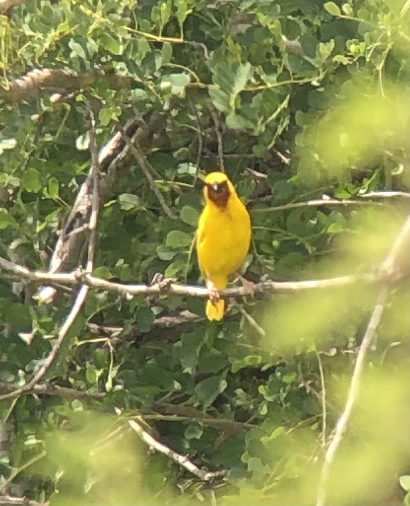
(1) Length of the green leaf at [240, 81] in m? Format: JSON
Solution: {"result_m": 0.04}
